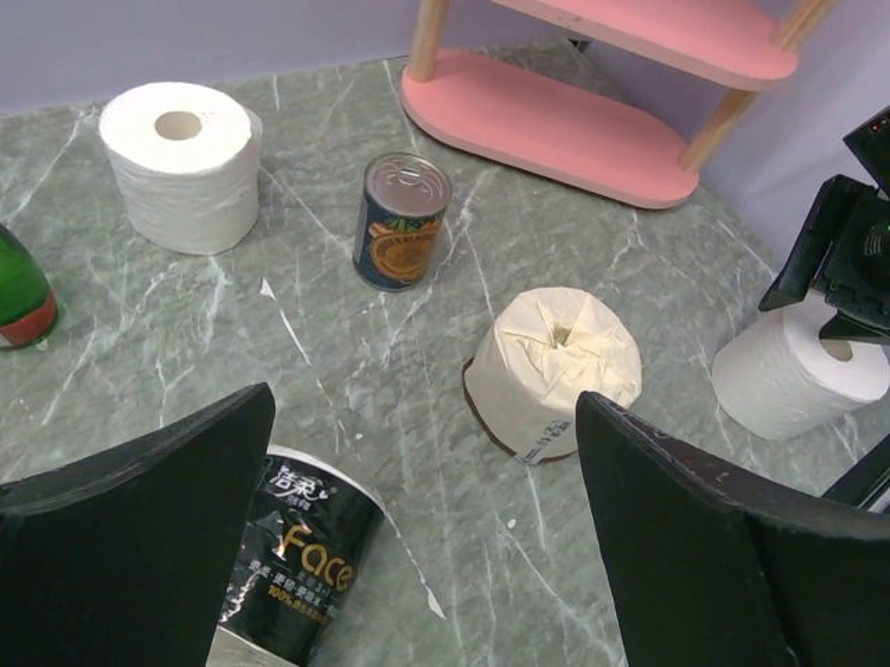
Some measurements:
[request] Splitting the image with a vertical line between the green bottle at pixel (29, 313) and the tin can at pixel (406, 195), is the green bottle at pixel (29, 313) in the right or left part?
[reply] left
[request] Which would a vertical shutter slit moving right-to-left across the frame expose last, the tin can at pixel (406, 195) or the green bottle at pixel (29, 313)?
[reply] the green bottle
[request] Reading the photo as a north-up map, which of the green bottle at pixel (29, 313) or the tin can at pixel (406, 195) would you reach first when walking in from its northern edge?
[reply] the tin can
